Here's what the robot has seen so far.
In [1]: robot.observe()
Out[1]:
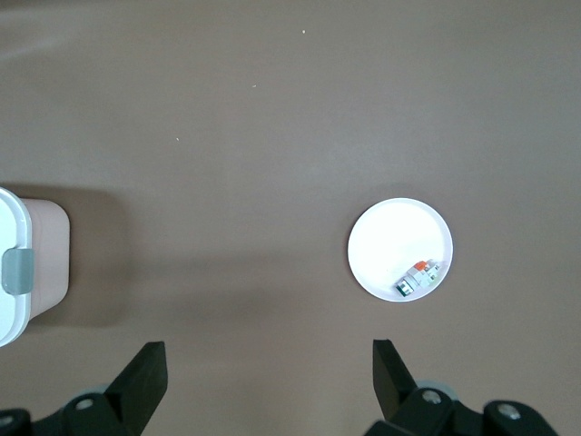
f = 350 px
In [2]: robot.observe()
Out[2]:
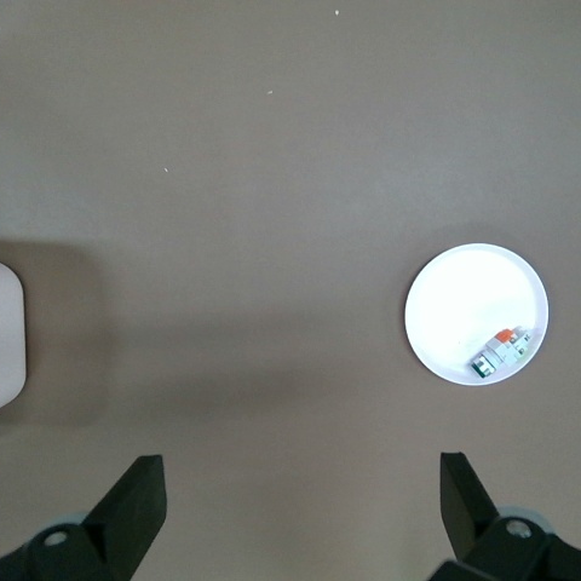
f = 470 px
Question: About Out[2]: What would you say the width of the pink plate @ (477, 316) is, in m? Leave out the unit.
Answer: 0.185

